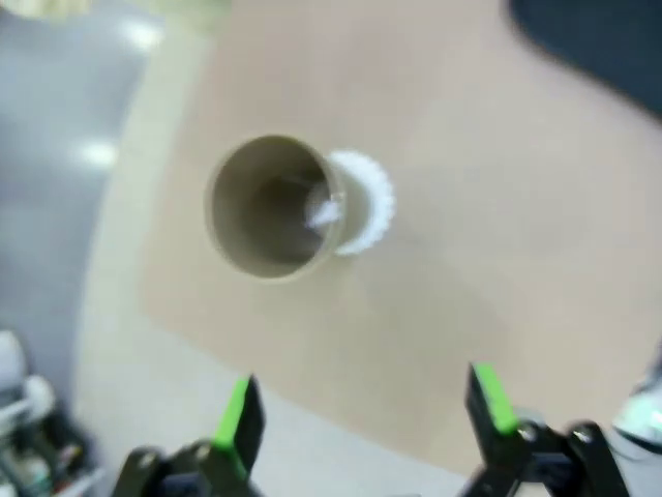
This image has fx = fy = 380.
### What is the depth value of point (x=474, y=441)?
13.7 inches

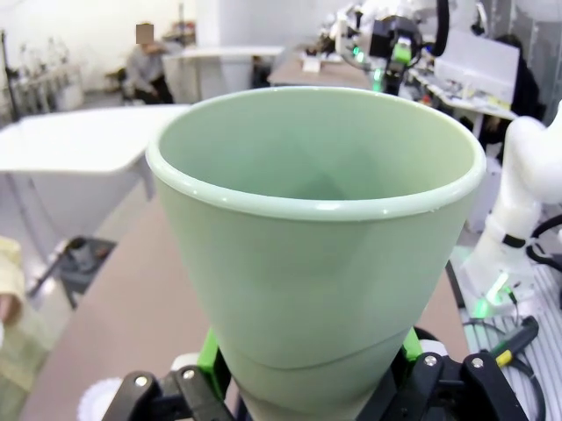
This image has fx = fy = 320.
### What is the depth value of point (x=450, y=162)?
3.2 inches

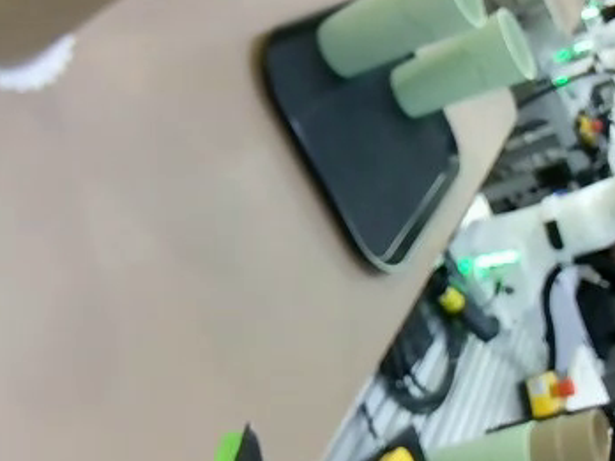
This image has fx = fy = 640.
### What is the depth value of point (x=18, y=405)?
12.3 inches

